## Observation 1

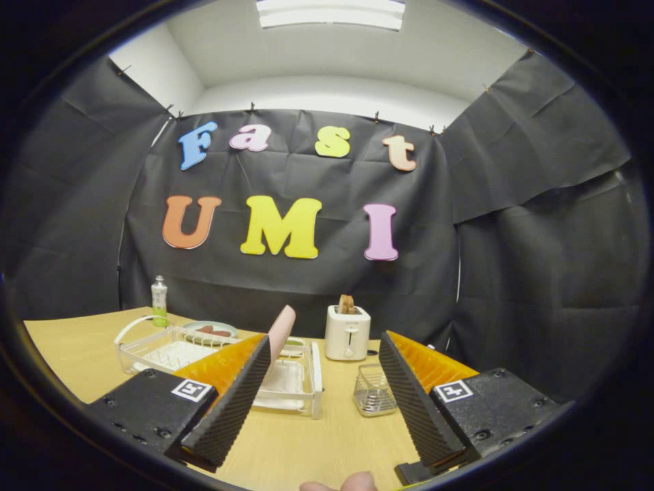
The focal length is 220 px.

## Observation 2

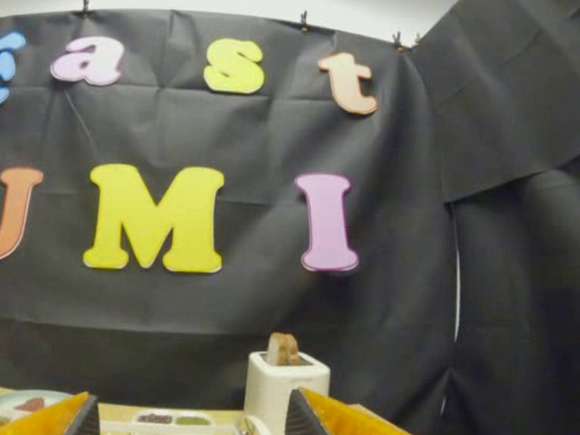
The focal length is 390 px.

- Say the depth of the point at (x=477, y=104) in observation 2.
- 103.3 centimeters.
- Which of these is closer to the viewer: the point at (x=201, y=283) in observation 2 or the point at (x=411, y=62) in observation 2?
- The point at (x=201, y=283) in observation 2.
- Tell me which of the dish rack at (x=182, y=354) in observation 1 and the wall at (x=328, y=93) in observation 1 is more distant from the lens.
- The wall.
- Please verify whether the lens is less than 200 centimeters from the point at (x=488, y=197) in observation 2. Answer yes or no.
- Yes.
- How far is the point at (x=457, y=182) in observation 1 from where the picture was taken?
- 100.1 centimeters.
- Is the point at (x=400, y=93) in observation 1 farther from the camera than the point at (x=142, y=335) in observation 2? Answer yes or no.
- Yes.
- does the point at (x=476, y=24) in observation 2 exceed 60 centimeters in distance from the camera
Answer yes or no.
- Yes.
